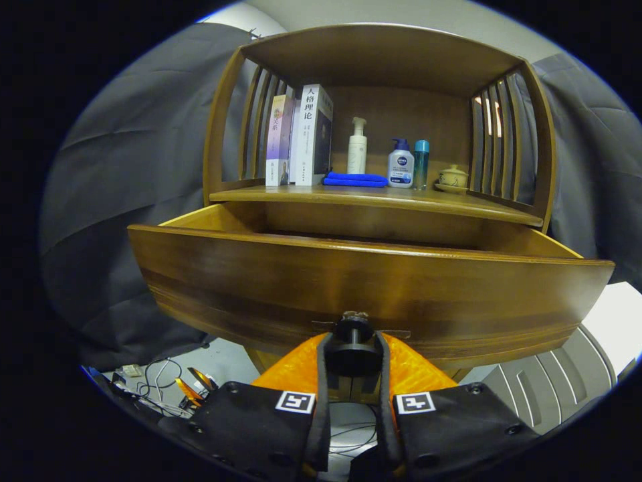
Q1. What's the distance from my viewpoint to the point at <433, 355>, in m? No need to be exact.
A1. It's about 0.15 metres away.

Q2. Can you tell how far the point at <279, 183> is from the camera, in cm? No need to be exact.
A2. 43 centimetres or so.

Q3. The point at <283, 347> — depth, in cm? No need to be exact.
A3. Around 18 centimetres.

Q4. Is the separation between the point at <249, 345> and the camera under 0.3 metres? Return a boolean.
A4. true

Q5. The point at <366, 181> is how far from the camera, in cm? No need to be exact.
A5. About 43 centimetres.

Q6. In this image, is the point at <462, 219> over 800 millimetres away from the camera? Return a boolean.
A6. false

